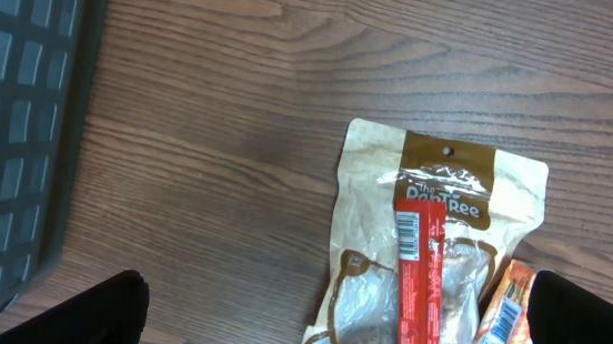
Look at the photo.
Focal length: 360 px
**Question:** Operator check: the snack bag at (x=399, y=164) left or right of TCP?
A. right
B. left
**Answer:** A.

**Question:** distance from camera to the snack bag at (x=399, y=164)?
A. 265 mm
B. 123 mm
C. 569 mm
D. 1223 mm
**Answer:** A.

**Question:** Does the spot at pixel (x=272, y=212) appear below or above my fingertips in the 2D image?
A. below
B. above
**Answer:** B.

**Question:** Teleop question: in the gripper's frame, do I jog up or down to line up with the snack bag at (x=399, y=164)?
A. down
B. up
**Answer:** A.

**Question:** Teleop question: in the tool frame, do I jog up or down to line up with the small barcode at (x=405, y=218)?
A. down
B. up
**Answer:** A.

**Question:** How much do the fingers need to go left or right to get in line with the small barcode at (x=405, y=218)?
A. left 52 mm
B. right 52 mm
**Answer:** B.

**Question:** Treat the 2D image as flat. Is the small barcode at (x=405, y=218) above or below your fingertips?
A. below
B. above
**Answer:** B.

